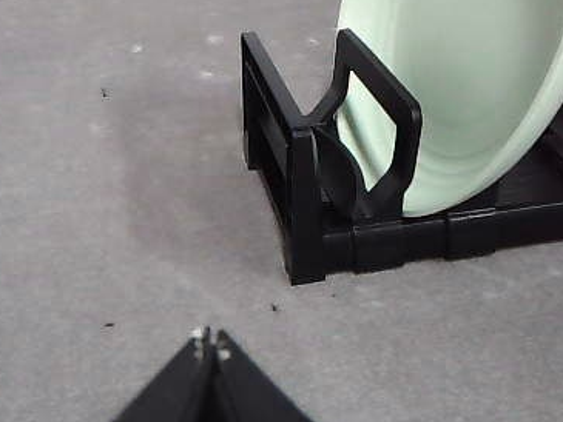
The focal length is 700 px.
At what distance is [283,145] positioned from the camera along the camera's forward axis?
298 mm

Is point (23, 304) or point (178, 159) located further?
point (178, 159)

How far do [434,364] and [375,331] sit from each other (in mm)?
26

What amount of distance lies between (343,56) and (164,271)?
5.99 inches

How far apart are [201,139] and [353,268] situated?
15.1 centimetres

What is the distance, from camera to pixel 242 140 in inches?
16.76

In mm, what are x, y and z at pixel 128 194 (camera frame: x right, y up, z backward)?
(-84, 9, -377)

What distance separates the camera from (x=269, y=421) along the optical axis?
94 millimetres

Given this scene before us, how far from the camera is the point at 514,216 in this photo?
32.9 centimetres

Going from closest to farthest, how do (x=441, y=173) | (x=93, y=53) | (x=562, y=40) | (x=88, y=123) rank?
(x=562, y=40), (x=441, y=173), (x=88, y=123), (x=93, y=53)

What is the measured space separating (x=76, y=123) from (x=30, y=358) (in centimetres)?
20.8

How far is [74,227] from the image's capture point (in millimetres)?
352

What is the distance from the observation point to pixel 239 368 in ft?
0.365

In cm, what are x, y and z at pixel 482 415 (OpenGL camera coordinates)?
(7.1, -7.3, -25.9)

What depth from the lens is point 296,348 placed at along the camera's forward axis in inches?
11.24

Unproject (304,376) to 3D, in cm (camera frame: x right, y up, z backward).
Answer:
(0.9, -6.4, -27.3)

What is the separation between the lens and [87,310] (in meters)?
0.301

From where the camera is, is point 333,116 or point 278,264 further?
point 333,116

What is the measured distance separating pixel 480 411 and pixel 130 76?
34.9cm

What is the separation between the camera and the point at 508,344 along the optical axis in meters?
0.289

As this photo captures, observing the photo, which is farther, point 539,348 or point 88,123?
point 88,123

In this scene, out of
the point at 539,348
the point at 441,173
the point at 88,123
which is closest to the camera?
the point at 539,348

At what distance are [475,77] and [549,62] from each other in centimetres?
5.6
